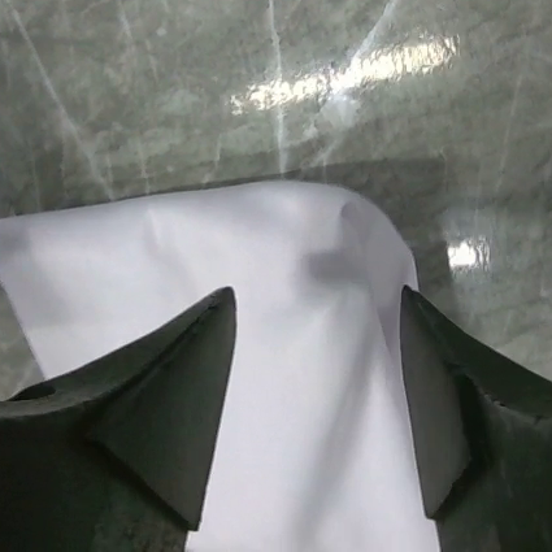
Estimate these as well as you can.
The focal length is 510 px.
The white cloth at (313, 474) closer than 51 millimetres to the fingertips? No
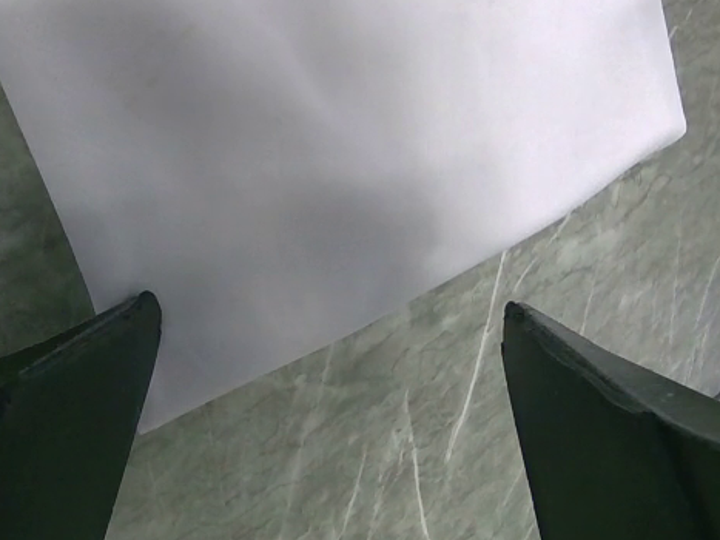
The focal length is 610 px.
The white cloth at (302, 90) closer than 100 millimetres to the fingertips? Yes
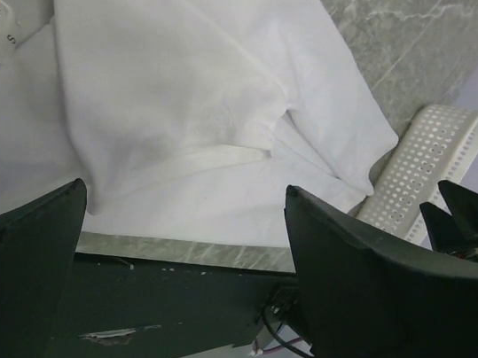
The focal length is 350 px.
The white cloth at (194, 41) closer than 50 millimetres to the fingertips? No
